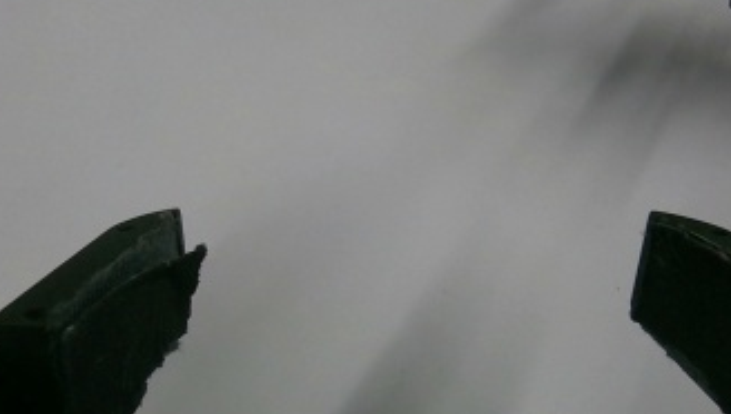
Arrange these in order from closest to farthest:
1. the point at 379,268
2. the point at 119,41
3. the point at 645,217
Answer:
the point at 379,268
the point at 645,217
the point at 119,41

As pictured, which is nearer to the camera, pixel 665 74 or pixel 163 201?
pixel 163 201

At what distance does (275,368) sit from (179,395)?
1.28 inches

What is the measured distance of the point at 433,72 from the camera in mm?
282

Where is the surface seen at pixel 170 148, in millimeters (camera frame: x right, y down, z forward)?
(-93, -28, 230)

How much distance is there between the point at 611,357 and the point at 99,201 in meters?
0.218

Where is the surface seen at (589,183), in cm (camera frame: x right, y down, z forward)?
(11.0, -1.2, 23.6)

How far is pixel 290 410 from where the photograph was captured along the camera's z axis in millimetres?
163

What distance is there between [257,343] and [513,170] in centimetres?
14.5

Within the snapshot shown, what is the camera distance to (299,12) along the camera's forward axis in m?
0.309

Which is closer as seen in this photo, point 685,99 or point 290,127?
point 290,127

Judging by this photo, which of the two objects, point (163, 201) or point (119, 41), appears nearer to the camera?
point (163, 201)

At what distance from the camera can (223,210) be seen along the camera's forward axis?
0.211 meters

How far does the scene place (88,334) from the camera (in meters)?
0.064

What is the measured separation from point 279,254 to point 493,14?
23.1 centimetres

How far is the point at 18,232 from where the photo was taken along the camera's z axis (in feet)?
0.644

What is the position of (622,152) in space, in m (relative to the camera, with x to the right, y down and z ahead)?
(0.135, -0.029, 0.251)

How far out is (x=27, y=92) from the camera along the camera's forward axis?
246 mm

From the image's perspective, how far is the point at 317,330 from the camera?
0.595 feet

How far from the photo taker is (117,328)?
70 millimetres

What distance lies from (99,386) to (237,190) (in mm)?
156

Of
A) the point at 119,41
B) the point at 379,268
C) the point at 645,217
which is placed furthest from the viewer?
the point at 119,41
